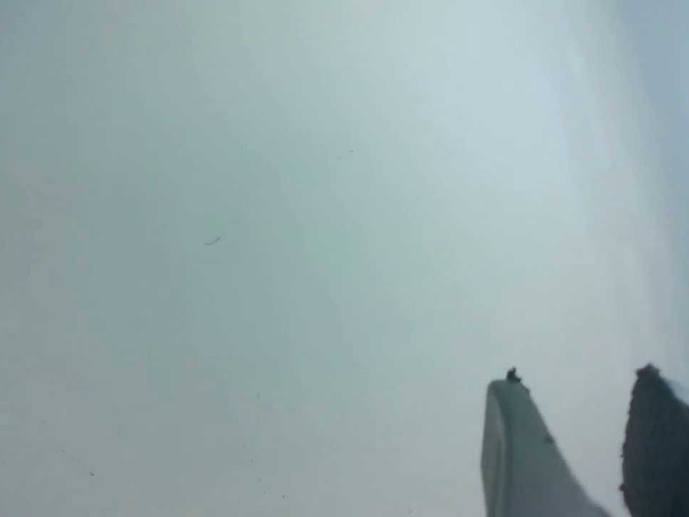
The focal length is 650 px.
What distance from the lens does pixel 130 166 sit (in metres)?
0.455

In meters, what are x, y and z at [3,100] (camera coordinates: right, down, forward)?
(-0.228, -0.106, 0.427)

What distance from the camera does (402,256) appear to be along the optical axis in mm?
536

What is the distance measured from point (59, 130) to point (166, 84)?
0.084 m

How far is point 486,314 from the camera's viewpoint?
1.836 ft

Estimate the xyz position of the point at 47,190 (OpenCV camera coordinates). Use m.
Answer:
(-0.200, -0.046, 0.430)

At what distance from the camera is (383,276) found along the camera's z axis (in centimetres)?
52.7

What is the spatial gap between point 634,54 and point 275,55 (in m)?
0.350

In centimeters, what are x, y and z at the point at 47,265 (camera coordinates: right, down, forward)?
(-19.7, 0.5, 42.4)

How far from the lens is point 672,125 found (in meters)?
0.632

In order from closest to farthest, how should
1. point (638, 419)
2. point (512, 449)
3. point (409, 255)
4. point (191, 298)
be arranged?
1. point (512, 449)
2. point (638, 419)
3. point (191, 298)
4. point (409, 255)

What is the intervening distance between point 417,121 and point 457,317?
16.9 cm

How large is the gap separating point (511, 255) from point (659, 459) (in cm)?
47.4

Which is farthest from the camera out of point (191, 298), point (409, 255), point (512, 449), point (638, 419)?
point (409, 255)

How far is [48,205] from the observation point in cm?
42.9

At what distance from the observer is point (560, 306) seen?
0.591 m

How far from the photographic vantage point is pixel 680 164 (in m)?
0.633

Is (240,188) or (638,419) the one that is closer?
(638,419)

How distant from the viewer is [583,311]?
0.600m

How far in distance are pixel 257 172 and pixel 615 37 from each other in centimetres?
37.8

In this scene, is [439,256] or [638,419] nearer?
[638,419]

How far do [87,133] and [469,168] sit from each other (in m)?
0.313

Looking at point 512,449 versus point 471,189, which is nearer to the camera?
point 512,449
